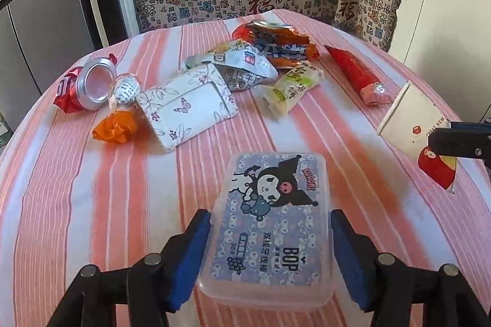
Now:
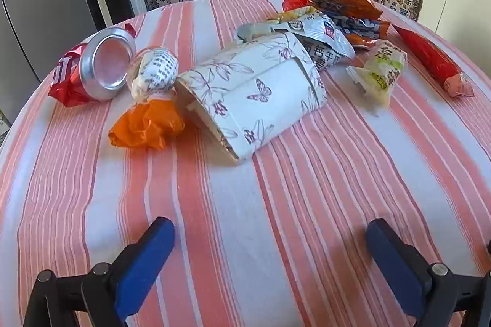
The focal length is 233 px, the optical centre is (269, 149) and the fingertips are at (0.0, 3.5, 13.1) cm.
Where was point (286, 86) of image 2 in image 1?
[202, 102]
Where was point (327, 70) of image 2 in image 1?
[249, 89]
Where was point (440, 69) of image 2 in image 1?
[358, 82]
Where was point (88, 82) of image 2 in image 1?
[81, 97]
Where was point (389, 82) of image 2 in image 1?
[291, 95]
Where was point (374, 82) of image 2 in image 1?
[275, 96]
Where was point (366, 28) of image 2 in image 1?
[294, 52]
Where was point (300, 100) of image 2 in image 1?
[213, 112]
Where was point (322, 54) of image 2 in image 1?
[242, 77]
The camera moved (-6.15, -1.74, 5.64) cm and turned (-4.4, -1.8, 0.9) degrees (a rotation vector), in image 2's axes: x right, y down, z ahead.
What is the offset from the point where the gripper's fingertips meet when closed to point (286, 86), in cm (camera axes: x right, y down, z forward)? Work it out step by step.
Match in image 1: (202, 102)
Lens distortion: small
Corrected for the turn = (202, 102) rotated by (4.4, 1.8, -0.9) degrees = (208, 85)
Disparity in x = 208 − 286 = -78 px
Pixels from centre = 208 − 269 = -61 px
Depth = (focal length × move right − pixels from centre × move ahead) / disparity = (233 × (-6.15) − (-61) × 5.64) / (-78) = (-1432.95 − (-344.04)) / (-78) = -1088.91 / (-78) = 14.0 cm
Right of the camera = (x − centre x) × depth / focal length = (286 − 269) × 14.0 / 233 = 1.0 cm
Down from the camera = (y − centre y) × depth / focal length = (86 − 149) × 14.0 / 233 = -3.8 cm
Offset = (right, down, depth) − fingertips = (1.0, -3.8, 14.0) − (0.0, 3.5, 13.1) = (1.0, -7.3, 0.9) cm
Between the fingers? no
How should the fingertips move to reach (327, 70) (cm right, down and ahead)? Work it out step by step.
Match in image 1: (249, 89)
Lens distortion: small
Corrected for the turn = (249, 89) rotated by (4.4, 1.8, -0.9) degrees = (255, 70)
Disparity in x = 255 − 327 = -72 px
Pixels from centre = 255 − 269 = -14 px
Depth = (focal length × move right − pixels from centre × move ahead) / disparity = (233 × (-6.15) − (-14) × 5.64) / (-72) = (-1432.95 − (-78.96)) / (-72) = -1353.99 / (-72) = 18.8 cm
Right of the camera ≈ 4.9 cm
Down from the camera ≈ -6.8 cm
Offset = (right, down, depth) − fingertips = (4.9, -6.8, 18.8) − (0.0, 3.5, 13.1) = (4.9, -10.3, 5.7) cm
Between the fingers? no
